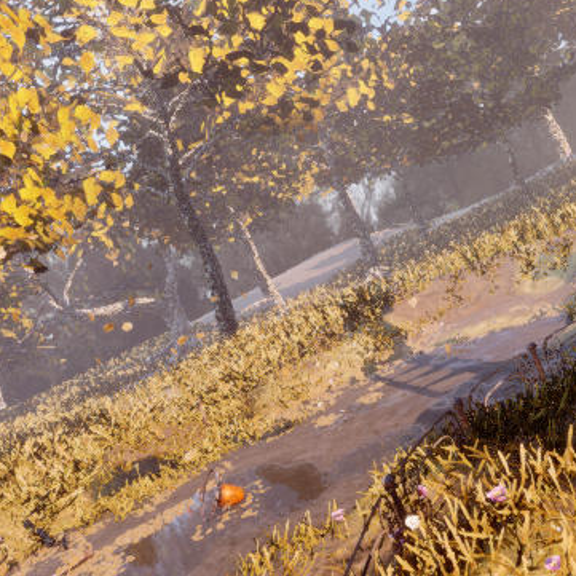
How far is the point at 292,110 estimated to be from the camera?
34.9m

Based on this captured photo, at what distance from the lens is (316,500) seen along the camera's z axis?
875 cm

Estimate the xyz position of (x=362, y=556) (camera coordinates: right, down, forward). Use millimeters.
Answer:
(948, 3381, 6068)

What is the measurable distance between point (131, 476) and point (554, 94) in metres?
41.4

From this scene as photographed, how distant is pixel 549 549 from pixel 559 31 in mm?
57005

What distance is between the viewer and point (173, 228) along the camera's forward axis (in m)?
49.1

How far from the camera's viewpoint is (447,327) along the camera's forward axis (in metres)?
18.1

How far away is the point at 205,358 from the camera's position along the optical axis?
89.2 ft

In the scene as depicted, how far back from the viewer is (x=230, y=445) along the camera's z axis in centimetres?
1508

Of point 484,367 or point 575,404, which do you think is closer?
point 575,404

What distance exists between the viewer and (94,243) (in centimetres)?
6059

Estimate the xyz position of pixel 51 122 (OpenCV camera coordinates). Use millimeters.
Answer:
(-6257, -4392, 15351)

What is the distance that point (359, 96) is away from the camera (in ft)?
159

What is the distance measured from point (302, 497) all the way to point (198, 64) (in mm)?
24277

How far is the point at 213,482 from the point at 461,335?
930 centimetres

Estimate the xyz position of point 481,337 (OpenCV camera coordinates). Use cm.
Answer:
(627, 163, 1573)

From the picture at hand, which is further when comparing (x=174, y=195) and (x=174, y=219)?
(x=174, y=219)

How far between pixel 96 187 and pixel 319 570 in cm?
1454

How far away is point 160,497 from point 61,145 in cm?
1047

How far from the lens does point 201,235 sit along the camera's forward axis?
3137cm

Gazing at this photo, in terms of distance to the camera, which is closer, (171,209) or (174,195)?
(174,195)

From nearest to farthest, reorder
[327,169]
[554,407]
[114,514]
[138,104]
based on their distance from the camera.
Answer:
[554,407] < [114,514] < [138,104] < [327,169]

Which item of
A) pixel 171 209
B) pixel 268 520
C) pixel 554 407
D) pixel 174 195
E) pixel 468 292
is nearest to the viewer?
pixel 554 407
